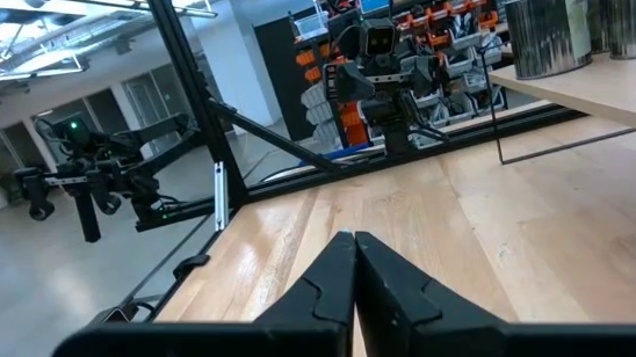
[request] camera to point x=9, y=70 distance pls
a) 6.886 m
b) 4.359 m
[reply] b) 4.359 m
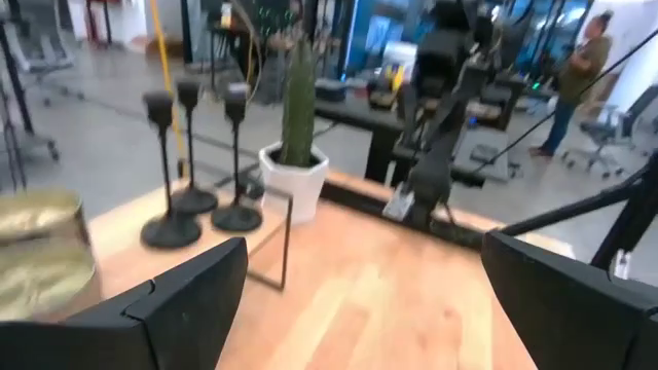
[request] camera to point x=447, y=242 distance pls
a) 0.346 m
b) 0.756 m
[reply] b) 0.756 m
